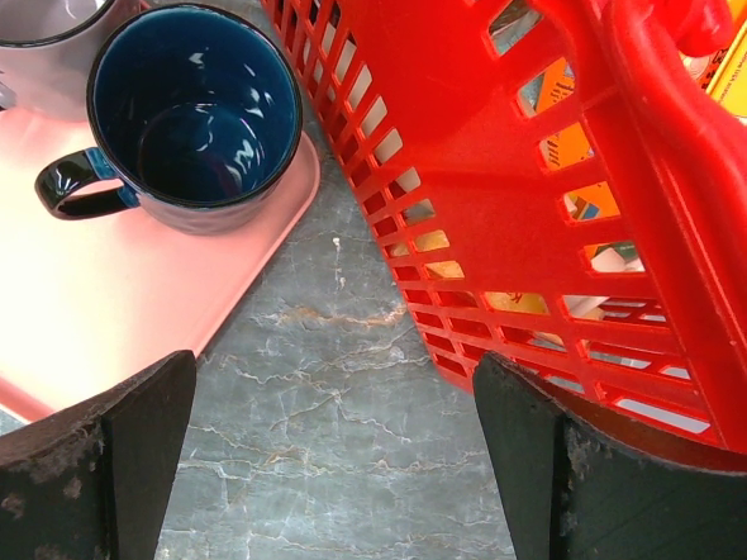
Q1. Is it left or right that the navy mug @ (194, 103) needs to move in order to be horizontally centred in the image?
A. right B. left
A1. A

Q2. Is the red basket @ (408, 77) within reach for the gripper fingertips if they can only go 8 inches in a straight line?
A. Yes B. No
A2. A

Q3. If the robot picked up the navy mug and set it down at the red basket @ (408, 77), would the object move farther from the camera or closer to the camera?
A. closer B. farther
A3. A

